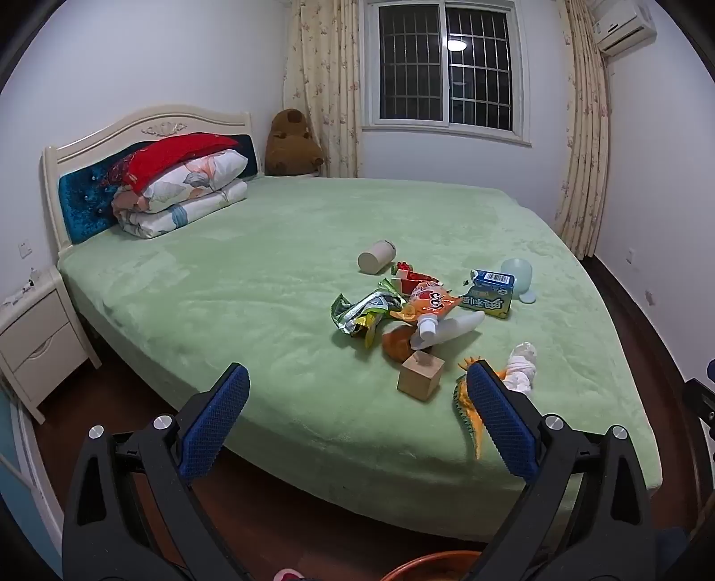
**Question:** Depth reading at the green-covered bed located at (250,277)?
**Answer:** 52 centimetres

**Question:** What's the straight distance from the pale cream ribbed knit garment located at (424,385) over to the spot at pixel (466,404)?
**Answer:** not in this picture

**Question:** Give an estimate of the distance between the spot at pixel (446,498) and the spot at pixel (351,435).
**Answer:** 14 centimetres

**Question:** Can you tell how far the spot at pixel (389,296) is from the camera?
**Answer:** 36 centimetres

